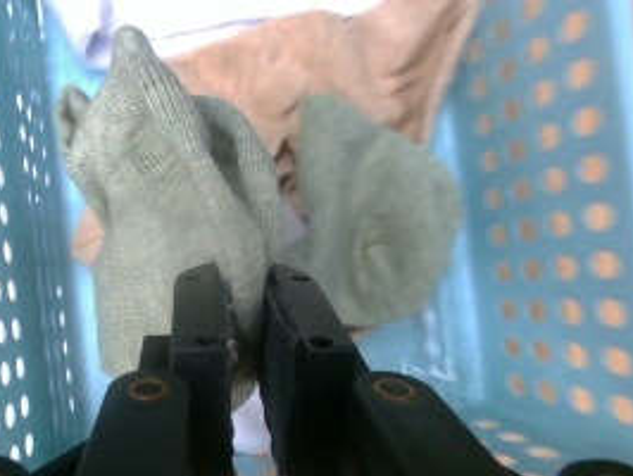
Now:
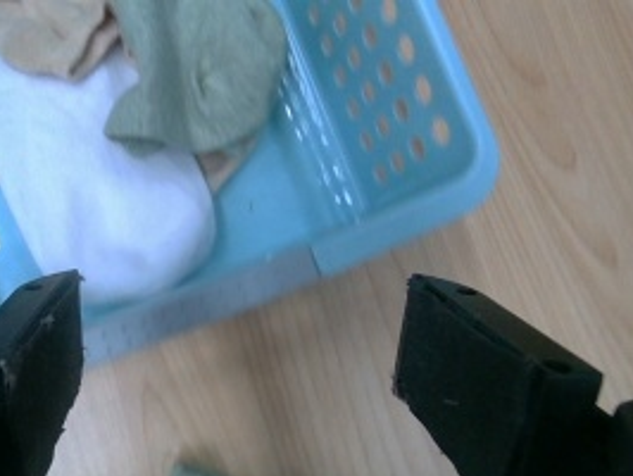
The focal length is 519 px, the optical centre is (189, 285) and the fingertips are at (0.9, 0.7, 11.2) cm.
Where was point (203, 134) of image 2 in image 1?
[352, 308]
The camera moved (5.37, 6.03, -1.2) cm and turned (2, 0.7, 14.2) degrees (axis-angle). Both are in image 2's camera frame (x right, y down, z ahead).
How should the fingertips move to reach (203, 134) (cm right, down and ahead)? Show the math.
In image 1: (352, 308)
Lens distortion: small
With the camera's turn undone = (352, 308) rotated by (-2, -0.7, -14.2) degrees = (348, 286)
Disparity in y = 286 - 134 = 152 px
Pixels from centre = 286 - 285 = 1 px
Depth = (focal length × move down - pixels from centre × move ahead) / disparity = (519 × 6.03 - 1 × (-1.2)) / 152 = (3129.57 - (-1.2)) / 152 = 3130.77 / 152 = 20.6 cm
Right of the camera = (x - centre x) × depth / focal length = (203 - 189) × 20.6 / 519 = 0.6 cm
Down from the camera = (y - centre y) × depth / focal length = (134 - 285) × 20.6 / 519 = -6.0 cm
Offset = (right, down, depth) - fingertips = (0.6, -6.0, 20.6) - (0.9, 0.7, 11.2) = (-0.3, -6.7, 9.4) cm
If I closed now, would that point be between the fingertips? no
